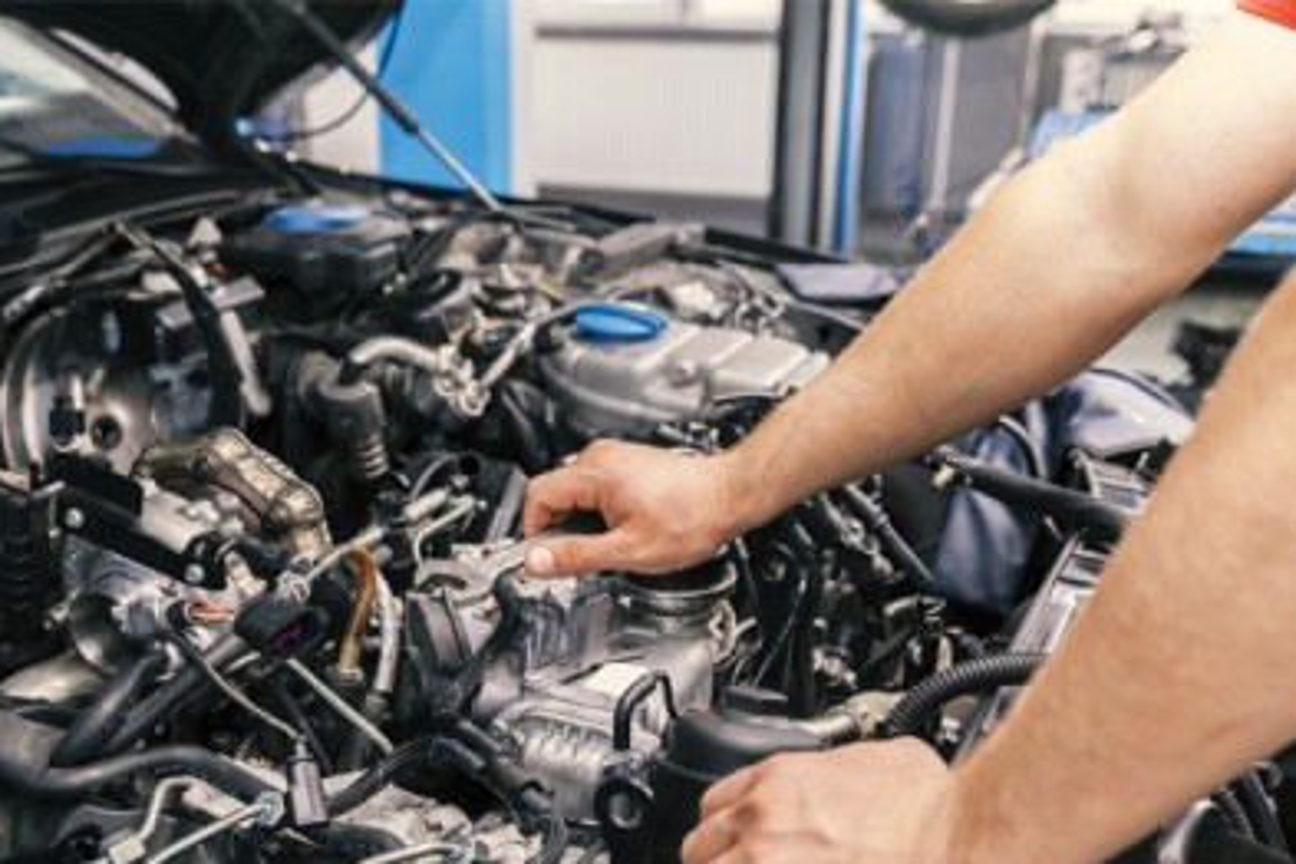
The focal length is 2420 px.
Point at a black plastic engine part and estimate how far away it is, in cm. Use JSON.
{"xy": [674, 816], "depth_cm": 120.9}
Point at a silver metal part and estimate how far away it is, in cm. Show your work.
Pixel: (572, 657)
Opposite edges: (407, 631), (710, 680)
Apparent size = sqrt((710 - 407)**2 + (680 - 631)**2) = 307 px
Physical size ~ 18.9 cm
Distance = focal length * physical size / apparent size = 2420 * 18.9 / 307 = 149.0 cm
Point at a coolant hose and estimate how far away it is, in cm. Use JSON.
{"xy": [34, 746], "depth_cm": 137.8}
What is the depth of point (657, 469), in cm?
148.9
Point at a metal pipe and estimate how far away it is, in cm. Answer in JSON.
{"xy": [103, 859], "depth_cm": 130.0}
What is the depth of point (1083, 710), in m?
1.023
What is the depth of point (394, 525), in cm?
156.9
